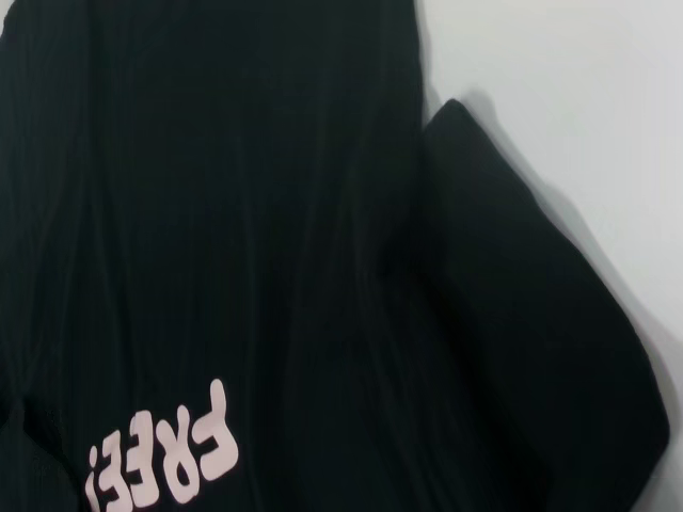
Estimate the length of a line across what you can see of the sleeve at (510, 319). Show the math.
Real size ≈ 5.2 cm
Opposite edges: (460, 345), (597, 276)
Size in pixels = sqrt((597 - 460)^2 + (345 - 276)^2) = 153 px
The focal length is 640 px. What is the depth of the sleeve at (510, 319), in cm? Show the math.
Distance = focal length * real size / size in pixels = 640 * 5.2 / 153 = 21.8 cm
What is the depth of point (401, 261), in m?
0.243
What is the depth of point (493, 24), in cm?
24.1
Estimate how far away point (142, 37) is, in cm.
43.8
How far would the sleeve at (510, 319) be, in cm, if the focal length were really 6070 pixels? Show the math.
Distance = focal length * real size / size in pixels = 6070 * 5.2 / 153 = 206.3 cm
